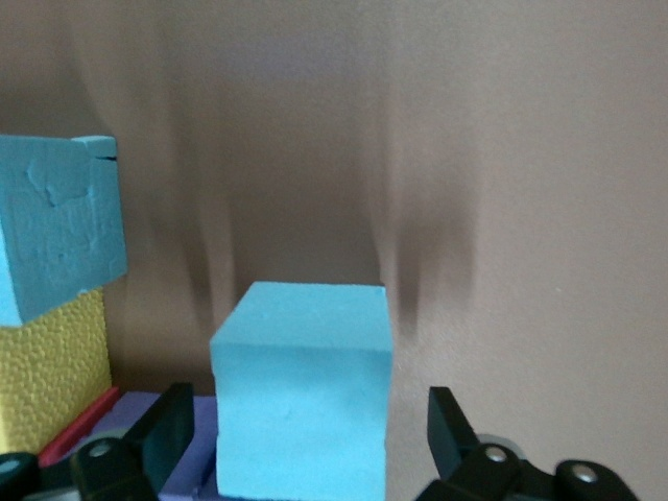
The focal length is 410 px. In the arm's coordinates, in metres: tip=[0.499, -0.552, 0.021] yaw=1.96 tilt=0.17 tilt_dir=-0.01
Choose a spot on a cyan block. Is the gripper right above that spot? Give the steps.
Cyan block: pixel (303, 386)
Spot straight below the gripper: (311, 407)
Error right in the image ≈ 0.002 m
Error up in the image ≈ 0.032 m
Image right, in the arm's axes = (cos(yaw), sin(yaw)) = (cos(1.96), sin(1.96)) = (-0.379, 0.925)
Image up, in the arm's axes = (-sin(yaw), cos(yaw)) = (-0.925, -0.379)
Move = error right × image right + error up × image up = 0.002 × (-0.379, 0.925) + 0.032 × (-0.925, -0.379) = (-0.030, -0.010) m
New position = tip + move = (0.499, -0.552) + (-0.030, -0.010) = (0.469, -0.562) m
Distance to move = √((-0.030)² + (-0.010)²) = 0.032 m
Lined up (within 0.02 m)? 0.032 ≥ 0.02, so no
